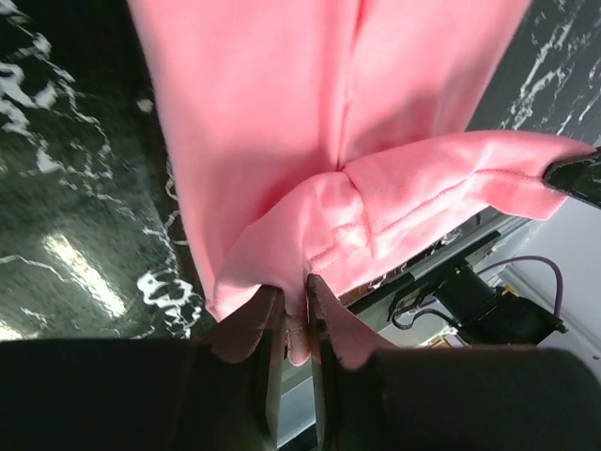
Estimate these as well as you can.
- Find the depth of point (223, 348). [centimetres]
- ~7.0 cm
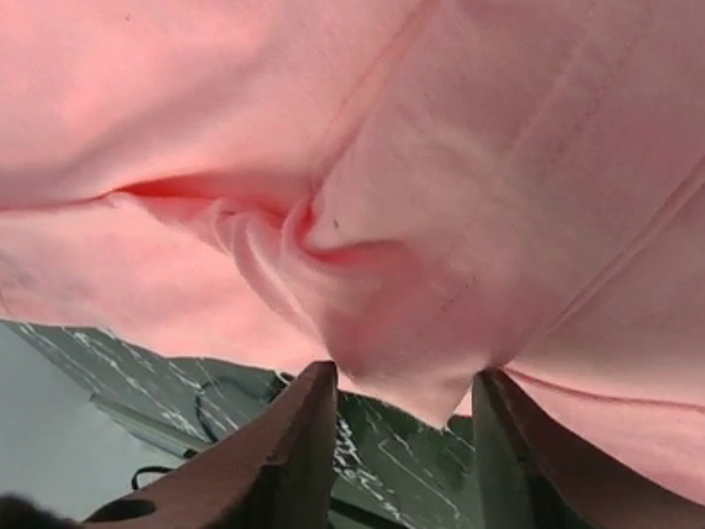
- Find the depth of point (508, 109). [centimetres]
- ~11.4 cm
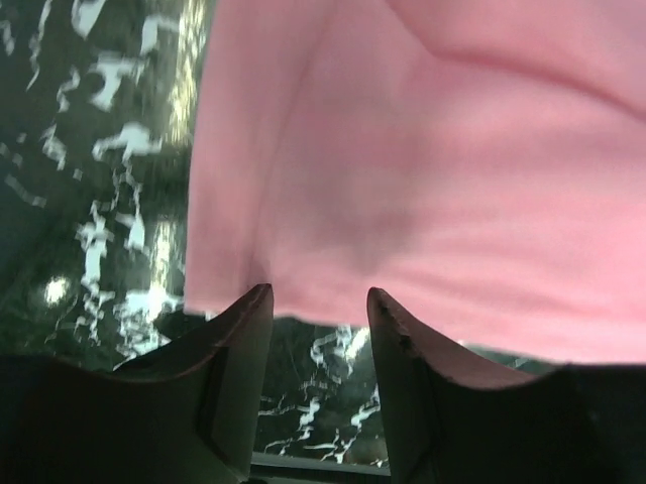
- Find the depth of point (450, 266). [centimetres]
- ~16.1 cm
